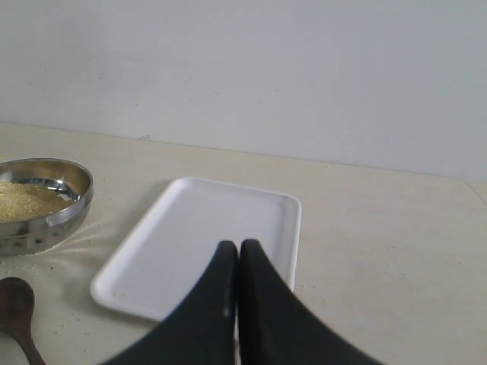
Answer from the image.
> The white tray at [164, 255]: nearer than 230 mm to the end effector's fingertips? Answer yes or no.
no
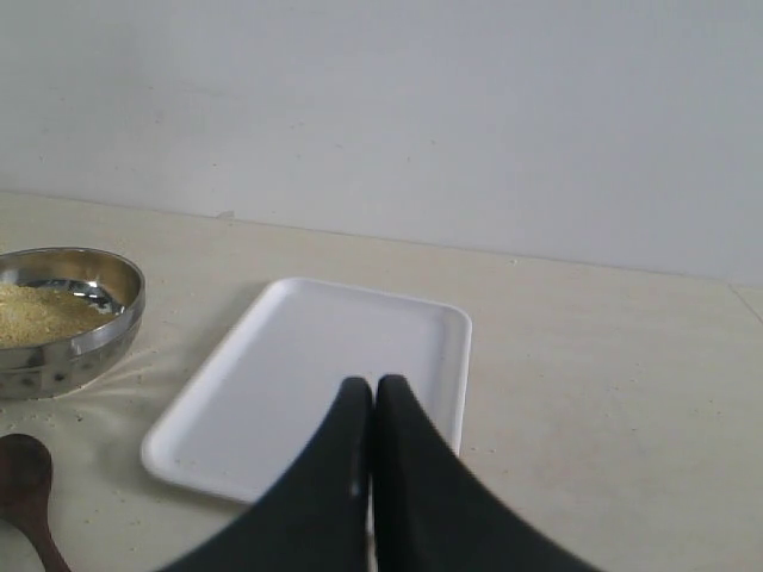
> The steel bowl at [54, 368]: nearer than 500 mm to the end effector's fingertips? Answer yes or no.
yes
